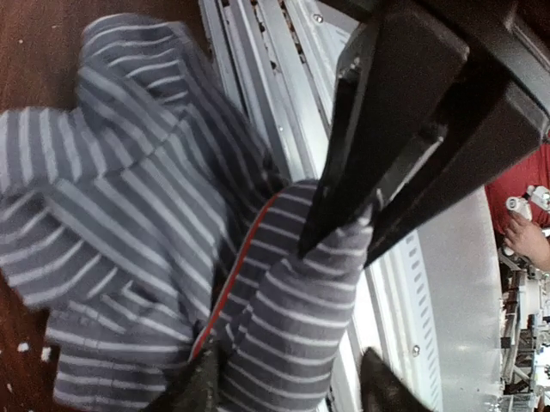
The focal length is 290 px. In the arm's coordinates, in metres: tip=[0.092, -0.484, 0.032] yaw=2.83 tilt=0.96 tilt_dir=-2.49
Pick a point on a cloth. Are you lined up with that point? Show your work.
Cloth: at (134, 193)
Going straight down, the gripper lands at: (285, 361)
Offset right in the image ≈ -0.053 m
Offset up in the image ≈ 0.057 m
Image right, in the arm's axes = (cos(yaw), sin(yaw)) = (cos(2.83), sin(2.83)) = (-0.952, 0.307)
Image up, in the arm's axes = (-sin(yaw), cos(yaw)) = (-0.307, -0.952)
Move = offset right * image right + offset up * image up = -0.053 * (-0.952, 0.307) + 0.057 * (-0.307, -0.952) = (0.033, -0.071) m
Goal = tip + move = (0.092, -0.484) + (0.033, -0.071) = (0.125, -0.555) m
Distance to move = sqrt(0.033^2 + (-0.071)^2) = 0.078 m
Lined up (within 0.02 m)? 0.078 >= 0.02, so no
